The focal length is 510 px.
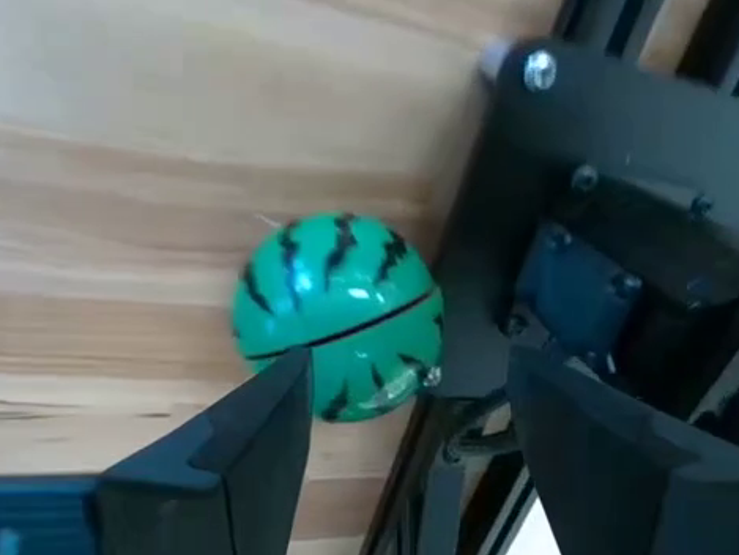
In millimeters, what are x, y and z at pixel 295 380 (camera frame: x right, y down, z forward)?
(-13, 18, 87)

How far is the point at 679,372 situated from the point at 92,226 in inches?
6.57

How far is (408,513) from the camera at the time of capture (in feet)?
0.762

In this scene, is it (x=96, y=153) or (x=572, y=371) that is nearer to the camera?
(x=572, y=371)

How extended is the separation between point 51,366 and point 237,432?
0.456ft

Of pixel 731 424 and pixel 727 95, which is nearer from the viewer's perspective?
pixel 731 424

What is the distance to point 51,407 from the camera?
0.179 metres

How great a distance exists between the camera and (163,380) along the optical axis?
0.187 metres

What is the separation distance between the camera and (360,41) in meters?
0.150

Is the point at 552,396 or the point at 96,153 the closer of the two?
the point at 552,396

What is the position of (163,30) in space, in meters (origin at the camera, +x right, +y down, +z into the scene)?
(-0.055, -0.066, 0.135)

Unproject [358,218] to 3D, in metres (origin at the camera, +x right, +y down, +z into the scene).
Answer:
(-0.003, -0.017, 0.147)

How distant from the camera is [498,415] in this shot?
0.697 feet

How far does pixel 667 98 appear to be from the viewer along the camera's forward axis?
15.8 centimetres

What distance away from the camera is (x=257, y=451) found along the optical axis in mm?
68

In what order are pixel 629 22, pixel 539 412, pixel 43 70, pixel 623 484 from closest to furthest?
pixel 623 484, pixel 539 412, pixel 43 70, pixel 629 22

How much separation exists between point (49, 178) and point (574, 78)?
0.154 m

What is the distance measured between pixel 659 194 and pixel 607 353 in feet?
0.234

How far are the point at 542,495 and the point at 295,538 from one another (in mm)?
199

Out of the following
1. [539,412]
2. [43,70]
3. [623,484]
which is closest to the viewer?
[623,484]

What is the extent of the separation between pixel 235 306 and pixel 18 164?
0.072 meters

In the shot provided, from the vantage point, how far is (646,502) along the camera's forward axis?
61 mm

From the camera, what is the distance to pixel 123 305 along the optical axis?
169 mm
